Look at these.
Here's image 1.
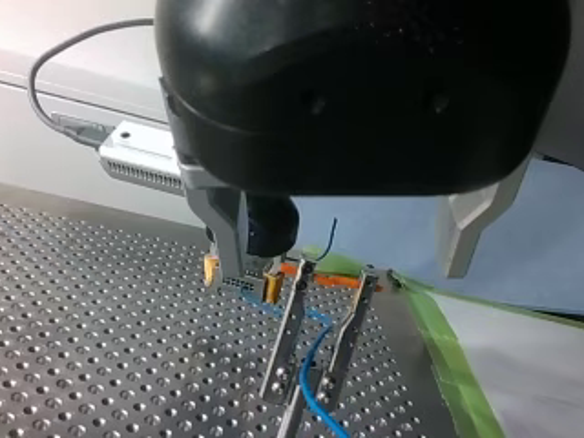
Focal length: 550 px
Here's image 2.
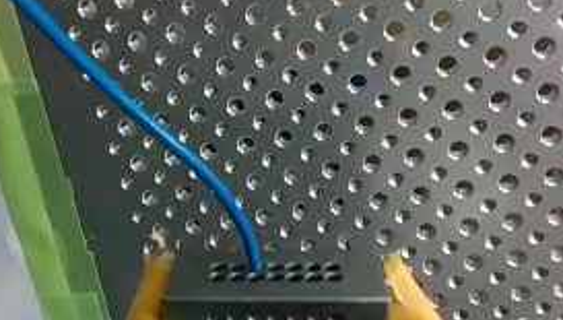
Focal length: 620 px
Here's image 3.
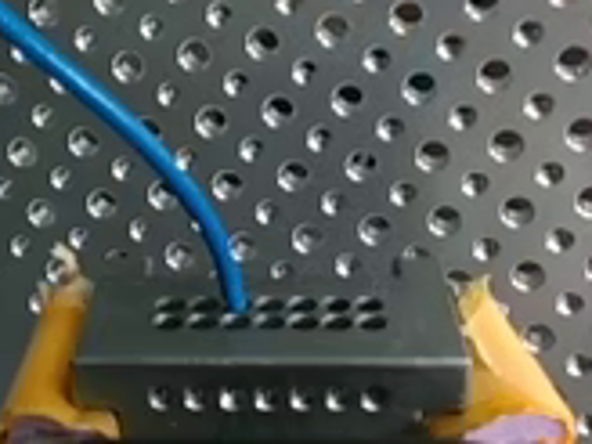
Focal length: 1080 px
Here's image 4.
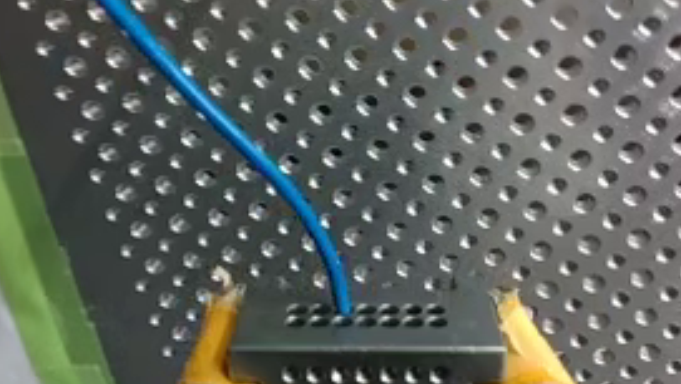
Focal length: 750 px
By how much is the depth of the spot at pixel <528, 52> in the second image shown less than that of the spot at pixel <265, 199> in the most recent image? 2.5 in
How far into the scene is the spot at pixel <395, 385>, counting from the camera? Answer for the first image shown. roughly 18.0 in
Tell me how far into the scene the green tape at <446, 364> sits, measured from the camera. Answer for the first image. roughly 20.3 in
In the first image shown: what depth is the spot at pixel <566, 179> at roughly 43.1 in
